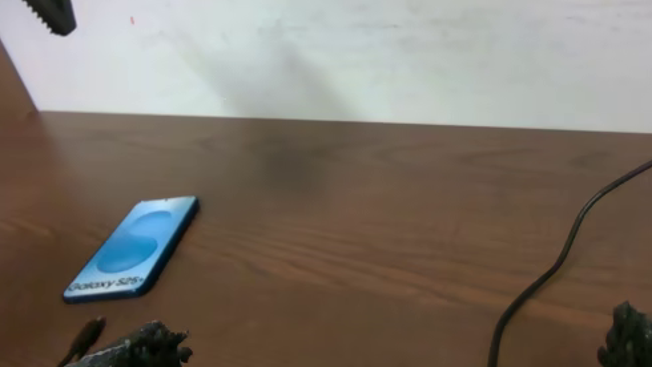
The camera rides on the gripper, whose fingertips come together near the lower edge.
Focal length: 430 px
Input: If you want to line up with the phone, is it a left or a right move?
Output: Left.
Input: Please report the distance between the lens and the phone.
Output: 38.1cm.
